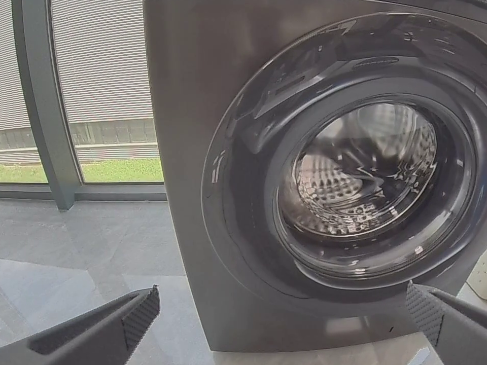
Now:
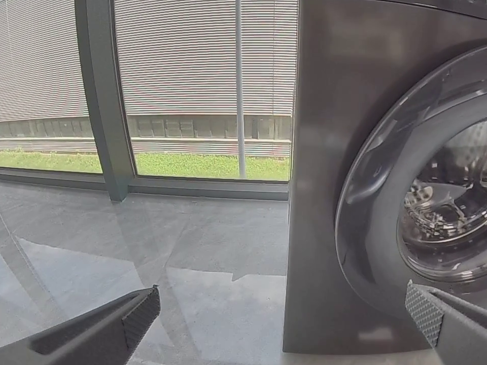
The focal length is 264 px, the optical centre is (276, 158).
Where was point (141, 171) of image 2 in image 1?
[86, 178]
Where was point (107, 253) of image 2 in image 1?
[52, 261]
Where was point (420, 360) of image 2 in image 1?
[353, 356]
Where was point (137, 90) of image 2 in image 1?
[77, 98]
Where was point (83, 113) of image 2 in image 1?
[28, 123]
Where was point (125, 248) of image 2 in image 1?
[68, 255]
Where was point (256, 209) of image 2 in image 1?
hidden
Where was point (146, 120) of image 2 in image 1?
[88, 127]
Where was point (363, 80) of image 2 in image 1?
[212, 72]
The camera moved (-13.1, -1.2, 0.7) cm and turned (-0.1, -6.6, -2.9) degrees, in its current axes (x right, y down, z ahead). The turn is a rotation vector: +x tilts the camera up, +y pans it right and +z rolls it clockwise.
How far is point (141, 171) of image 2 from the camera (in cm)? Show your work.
Same point in image 1: (86, 178)
Lens distortion: too large to triangulate
Depth by eye ~ 125.9 cm
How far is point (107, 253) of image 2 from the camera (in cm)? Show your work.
Same point in image 1: (52, 261)
Lens distortion: too large to triangulate
Depth by eye ~ 82.6 cm
